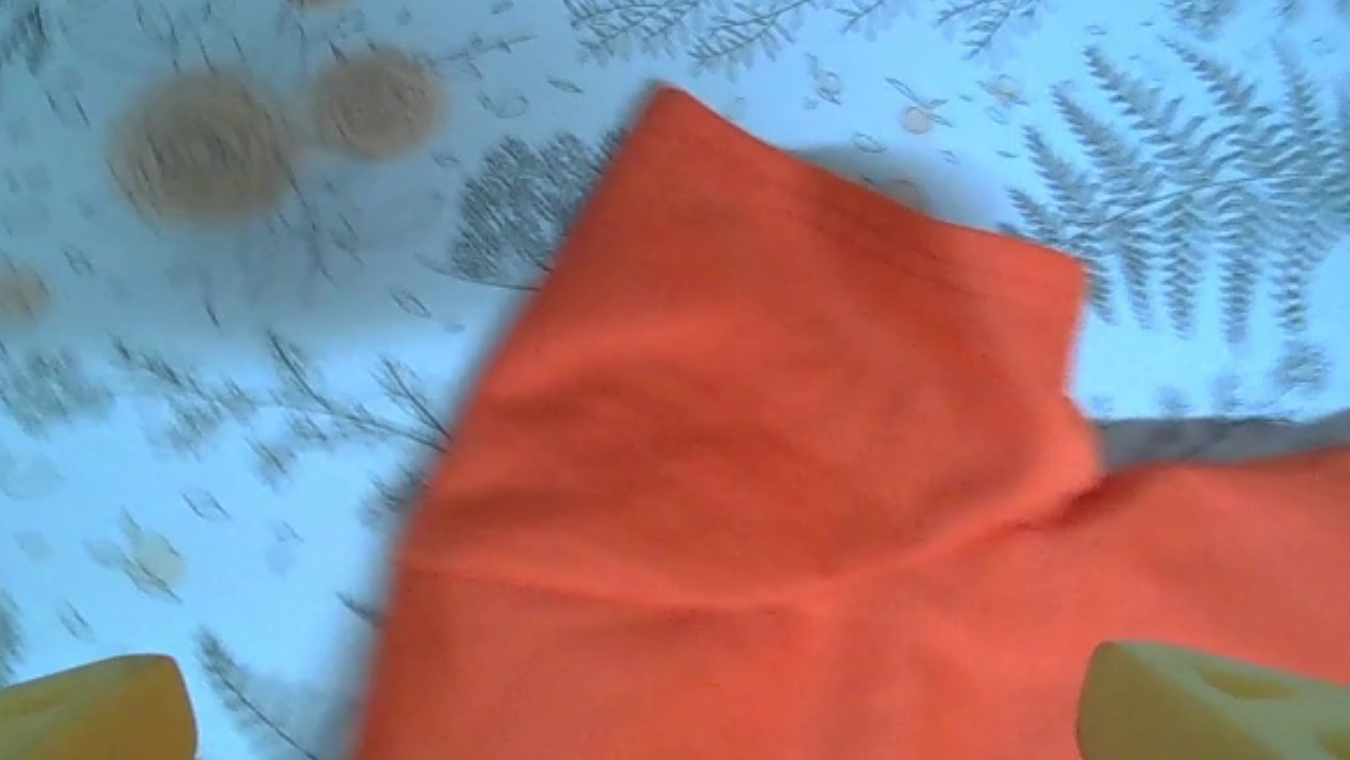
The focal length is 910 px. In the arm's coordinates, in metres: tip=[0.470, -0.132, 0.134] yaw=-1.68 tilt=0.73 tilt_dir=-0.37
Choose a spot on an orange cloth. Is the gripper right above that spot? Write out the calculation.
Orange cloth: pixel (772, 557)
Going straight down, the gripper lands at: (517, 640)
Offset right in the picture: about 0.058 m
Offset up in the picture: about 0.017 m
Picture right, in the arm's axes = (cos(yaw), sin(yaw)) = (cos(-1.68), sin(-1.68)) = (-0.109, -0.994)
Picture up, in the arm's axes = (-sin(yaw), cos(yaw)) = (0.994, -0.109)
Move = offset right * picture right + offset up * picture up = 0.058 * (-0.109, -0.994) + 0.017 * (0.994, -0.109) = (0.011, -0.060) m
Target = tip + move = (0.470, -0.132) + (0.011, -0.060) = (0.481, -0.192) m
Distance to move = sqrt(0.011^2 + (-0.060)^2) = 0.061 m
Lined up (within 0.02 m)? 0.061 >= 0.02, so no
